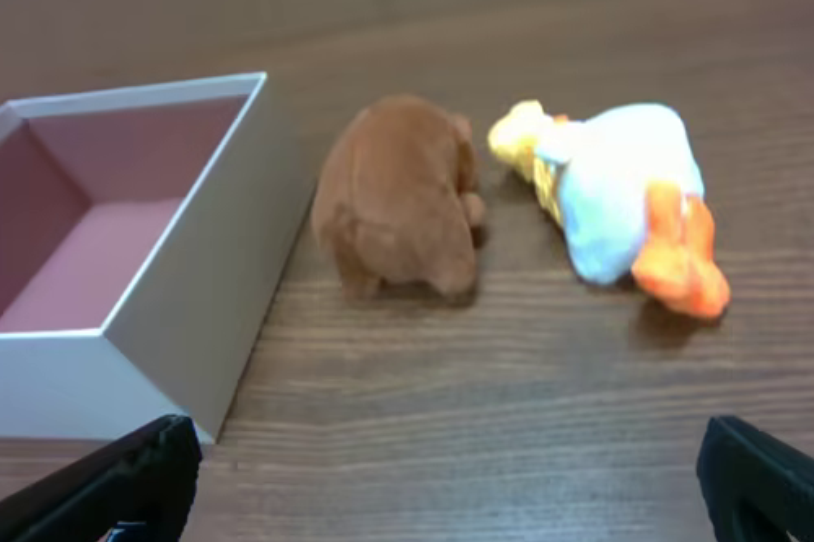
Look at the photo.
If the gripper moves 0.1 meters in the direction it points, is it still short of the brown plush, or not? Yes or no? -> yes
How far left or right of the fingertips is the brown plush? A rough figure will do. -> 0.02 meters to the left
